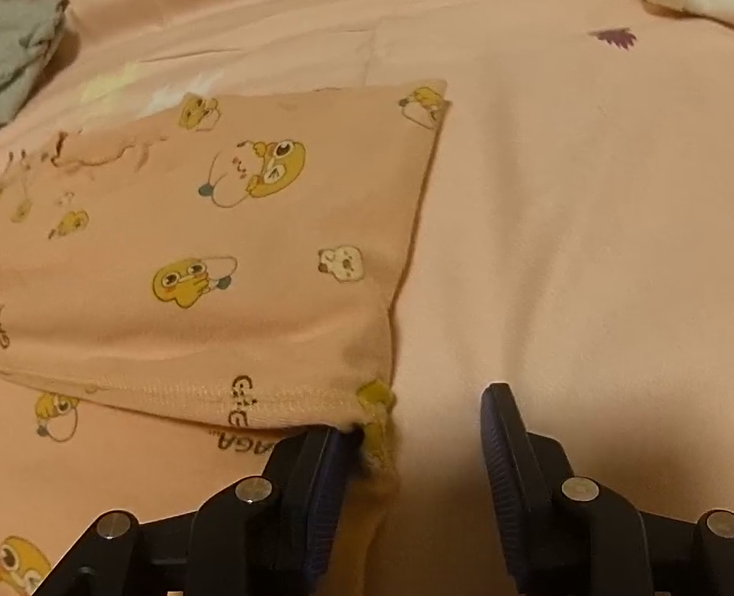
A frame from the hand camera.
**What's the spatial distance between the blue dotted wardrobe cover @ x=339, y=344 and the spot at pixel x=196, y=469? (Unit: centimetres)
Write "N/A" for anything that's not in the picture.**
N/A

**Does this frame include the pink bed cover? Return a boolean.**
True

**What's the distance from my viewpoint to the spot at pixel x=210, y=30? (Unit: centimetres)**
32.4 centimeters.

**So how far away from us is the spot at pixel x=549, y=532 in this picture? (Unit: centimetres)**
6.9 centimeters.

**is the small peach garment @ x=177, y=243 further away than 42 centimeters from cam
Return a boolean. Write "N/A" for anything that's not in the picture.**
False

